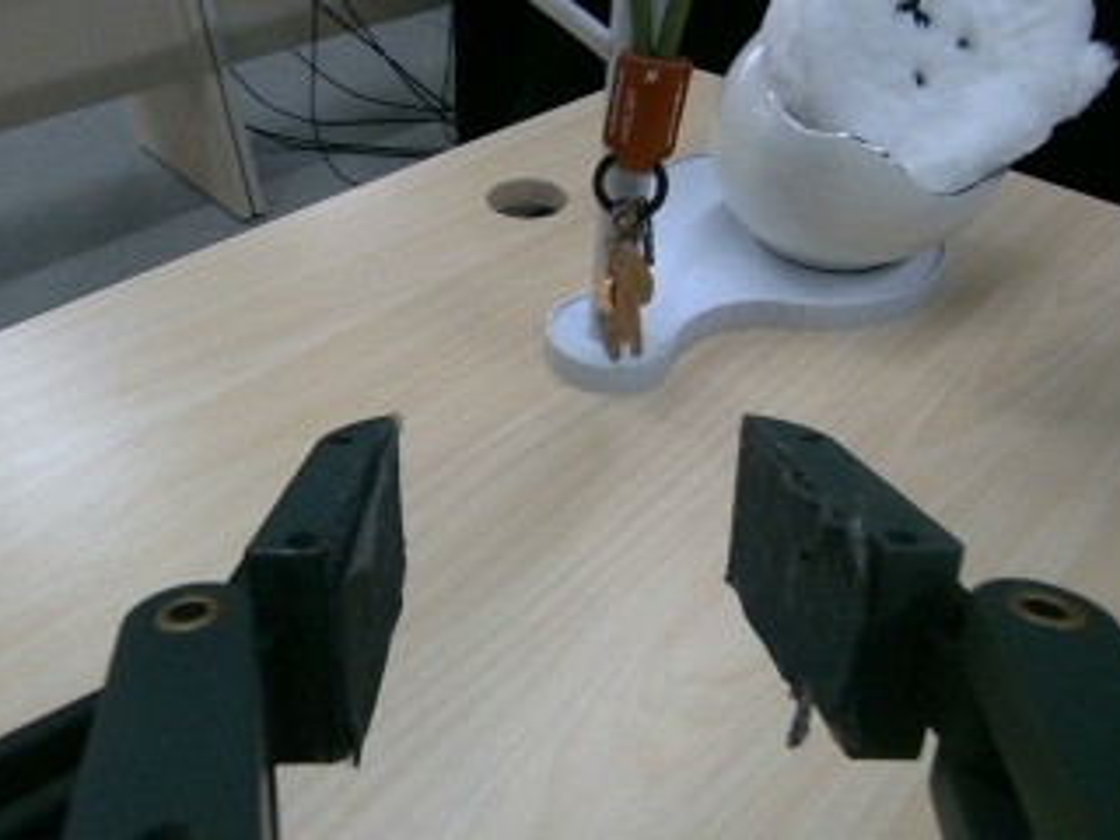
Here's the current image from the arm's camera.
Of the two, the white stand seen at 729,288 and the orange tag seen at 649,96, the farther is the white stand.
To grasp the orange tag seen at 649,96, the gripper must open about 2 centimetres.
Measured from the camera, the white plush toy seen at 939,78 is 33 centimetres away.
